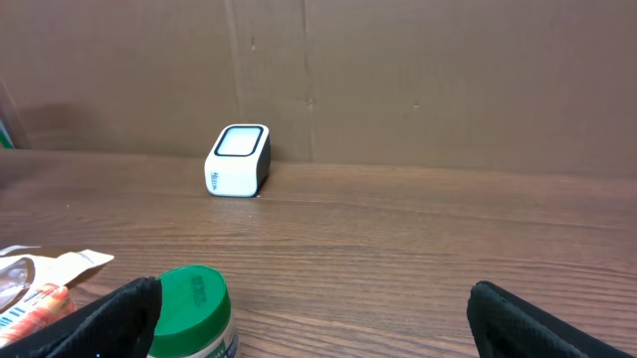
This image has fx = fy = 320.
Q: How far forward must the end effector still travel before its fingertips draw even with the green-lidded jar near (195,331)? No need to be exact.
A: 8 centimeters
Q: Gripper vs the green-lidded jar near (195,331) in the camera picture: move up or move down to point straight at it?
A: down
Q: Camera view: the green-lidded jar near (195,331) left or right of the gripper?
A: left
